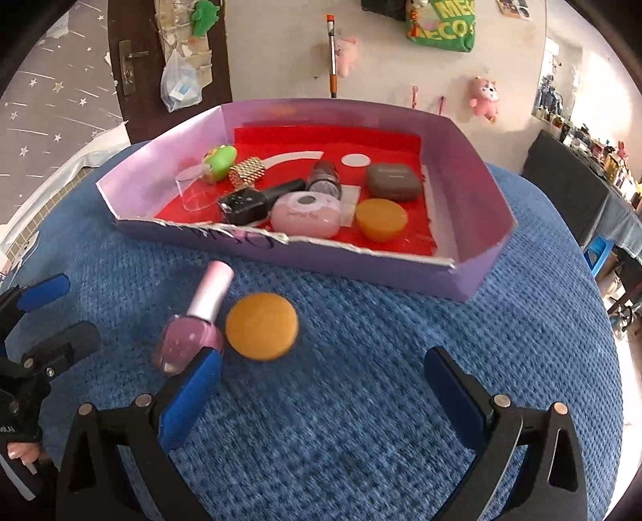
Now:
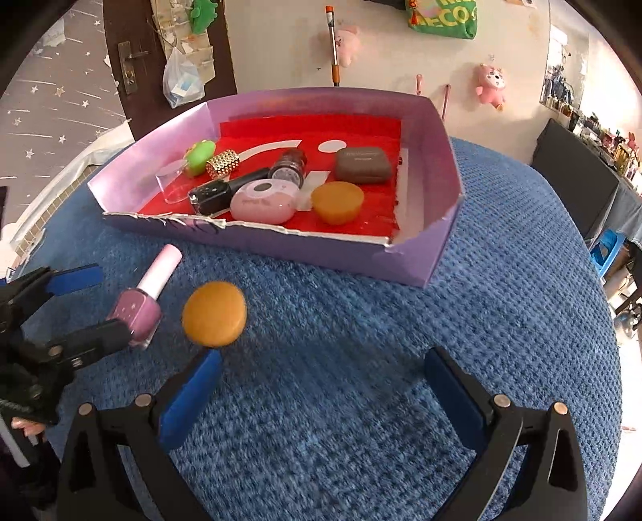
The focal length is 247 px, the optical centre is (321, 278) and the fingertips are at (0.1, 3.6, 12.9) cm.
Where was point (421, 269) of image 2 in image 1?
[469, 287]
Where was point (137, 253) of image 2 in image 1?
[157, 264]
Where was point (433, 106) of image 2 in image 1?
[454, 125]
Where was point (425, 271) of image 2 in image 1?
[472, 289]
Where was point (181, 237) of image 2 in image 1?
[216, 248]
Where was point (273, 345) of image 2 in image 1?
[342, 364]
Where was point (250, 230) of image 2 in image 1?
[314, 246]
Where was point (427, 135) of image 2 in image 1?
[450, 155]
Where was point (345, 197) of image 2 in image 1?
[393, 215]
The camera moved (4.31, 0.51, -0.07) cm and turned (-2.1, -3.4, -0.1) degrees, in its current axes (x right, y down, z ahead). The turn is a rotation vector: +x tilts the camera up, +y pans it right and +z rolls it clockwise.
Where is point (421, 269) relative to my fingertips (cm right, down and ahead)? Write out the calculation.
Same point in image 1: (469, 287)
Lens distortion: too large to triangulate
Depth by eye ≈ 12.6 cm
Right of the camera ≈ 5.4 cm
Down from the camera ≈ -0.5 cm
From the fingertips = (right, down, depth) − fingertips = (5.4, -0.5, 12.6) − (0.1, 3.6, 12.9) = (5.3, -4.1, -0.3) cm
Would closing now pinch that exact spot? no
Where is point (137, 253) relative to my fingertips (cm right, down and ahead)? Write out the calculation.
Same point in image 1: (157, 264)
Lens distortion: too large to triangulate
Depth by eye ≈ 17.7 cm
Right of the camera ≈ -16.7 cm
Down from the camera ≈ -2.2 cm
From the fingertips = (right, down, depth) − fingertips = (-16.7, -2.2, 17.7) − (0.1, 3.6, 12.9) = (-16.8, -5.8, 4.8) cm
Would closing now pinch that exact spot? no
